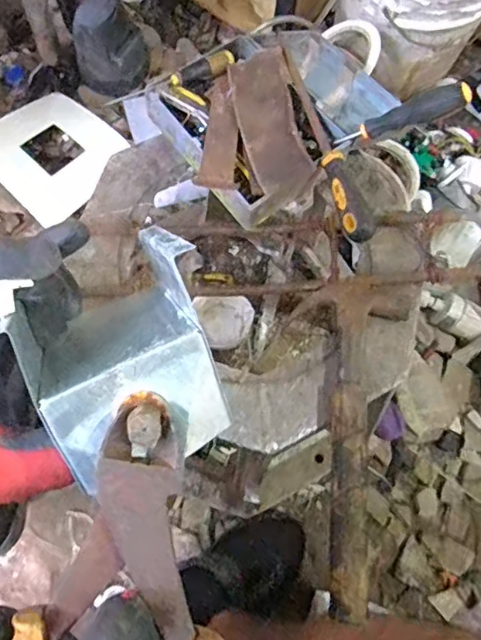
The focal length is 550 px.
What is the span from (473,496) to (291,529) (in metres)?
0.285

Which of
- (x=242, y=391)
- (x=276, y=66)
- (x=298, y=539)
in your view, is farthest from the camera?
(x=298, y=539)

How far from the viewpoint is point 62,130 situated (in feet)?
3.394

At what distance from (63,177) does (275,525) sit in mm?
710

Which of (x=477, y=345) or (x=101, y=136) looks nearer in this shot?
(x=477, y=345)

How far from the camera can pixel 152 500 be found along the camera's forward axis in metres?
0.210

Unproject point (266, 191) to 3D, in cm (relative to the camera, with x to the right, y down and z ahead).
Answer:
(2.7, -14.1, 58.5)

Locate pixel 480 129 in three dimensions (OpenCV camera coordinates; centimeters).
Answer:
(49.0, -39.8, 113.8)

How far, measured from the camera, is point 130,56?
3.407 ft

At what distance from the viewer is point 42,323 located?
251 millimetres

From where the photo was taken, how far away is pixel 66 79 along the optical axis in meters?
1.090

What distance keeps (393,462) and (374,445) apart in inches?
1.39

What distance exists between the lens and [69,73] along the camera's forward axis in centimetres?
108.7

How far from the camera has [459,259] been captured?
97.6 cm

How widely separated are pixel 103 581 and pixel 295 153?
1.565ft

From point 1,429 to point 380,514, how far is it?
73.9 centimetres

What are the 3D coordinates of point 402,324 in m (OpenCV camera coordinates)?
(0.169, 0.001, 0.611)

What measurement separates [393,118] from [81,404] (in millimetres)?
487

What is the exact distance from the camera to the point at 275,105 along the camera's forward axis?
24.08 inches

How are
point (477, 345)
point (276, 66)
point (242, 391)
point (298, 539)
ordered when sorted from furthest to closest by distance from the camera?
point (477, 345) → point (298, 539) → point (276, 66) → point (242, 391)

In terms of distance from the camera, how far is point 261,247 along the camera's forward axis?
100.5 centimetres

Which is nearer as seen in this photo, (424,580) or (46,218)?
(424,580)
